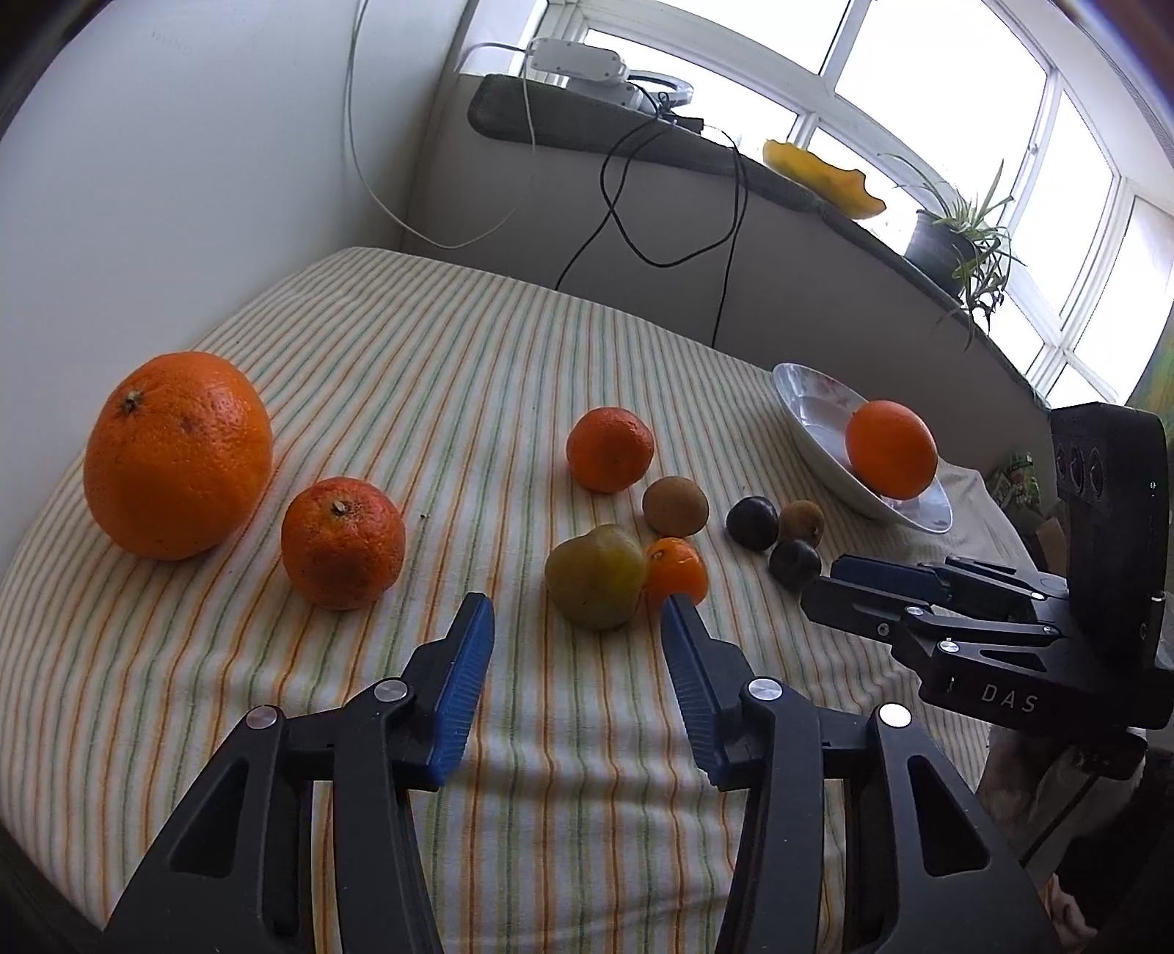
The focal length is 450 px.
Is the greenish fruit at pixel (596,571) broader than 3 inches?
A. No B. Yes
A
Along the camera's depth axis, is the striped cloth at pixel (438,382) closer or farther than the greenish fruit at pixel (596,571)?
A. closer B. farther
B
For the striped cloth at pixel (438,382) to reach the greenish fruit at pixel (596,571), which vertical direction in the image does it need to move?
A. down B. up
A
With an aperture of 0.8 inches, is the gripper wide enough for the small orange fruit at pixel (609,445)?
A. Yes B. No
B
